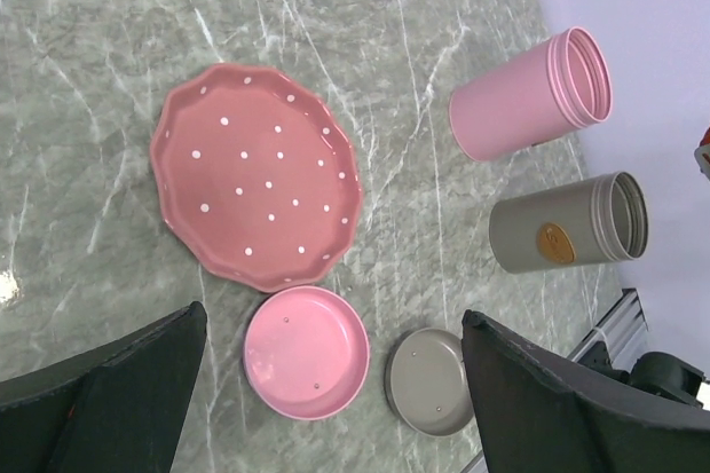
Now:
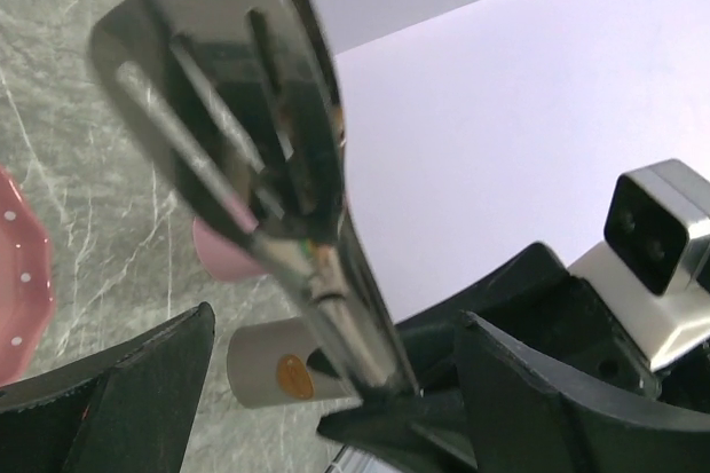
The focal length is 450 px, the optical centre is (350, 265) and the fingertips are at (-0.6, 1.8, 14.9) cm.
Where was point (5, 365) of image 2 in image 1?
[340, 238]
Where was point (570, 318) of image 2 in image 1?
out of view
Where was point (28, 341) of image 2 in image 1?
[351, 221]
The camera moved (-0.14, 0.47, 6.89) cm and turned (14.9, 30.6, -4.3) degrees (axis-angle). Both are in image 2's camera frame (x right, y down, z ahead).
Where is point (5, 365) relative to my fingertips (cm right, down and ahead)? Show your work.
Match in image 1: (340, 238)
Lens distortion: too large to triangulate
Estimated depth ≈ 29.0 cm
Right of the camera ≈ -22.6 cm
Down from the camera ≈ 6.6 cm
Offset = (right, down, depth) − fingertips = (-22.6, 6.6, 29.0) − (-0.6, 1.8, 14.9) = (-22.0, 4.8, 14.1) cm
Would closing now pinch that exact spot? no
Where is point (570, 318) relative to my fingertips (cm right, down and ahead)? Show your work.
Match in image 1: out of view, so can't triangulate
Estimated depth ≈ 19.5 cm
Right of the camera ≈ 9.7 cm
Down from the camera ≈ 2.4 cm
Offset = (right, down, depth) − fingertips = (9.7, 2.4, 19.5) − (-0.6, 1.8, 14.9) = (10.3, 0.6, 4.6) cm
Would closing now pinch that exact spot? no
